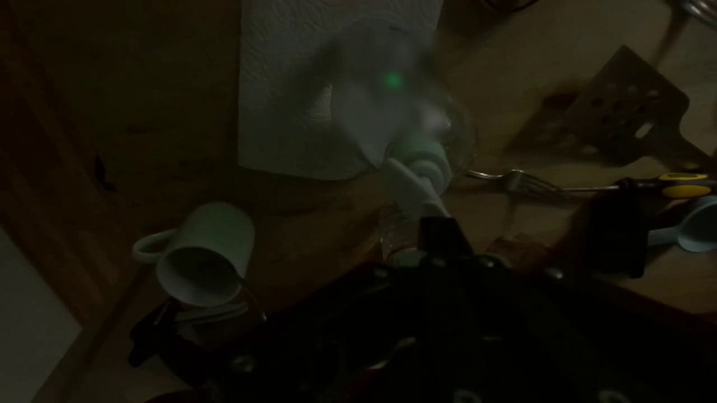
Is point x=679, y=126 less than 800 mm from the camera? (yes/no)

Yes

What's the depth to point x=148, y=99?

403 mm

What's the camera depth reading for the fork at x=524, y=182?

466 mm

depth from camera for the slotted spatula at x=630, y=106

416 mm

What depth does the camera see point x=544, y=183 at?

468 mm

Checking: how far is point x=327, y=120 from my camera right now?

414 mm

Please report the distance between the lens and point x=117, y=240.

1517 mm

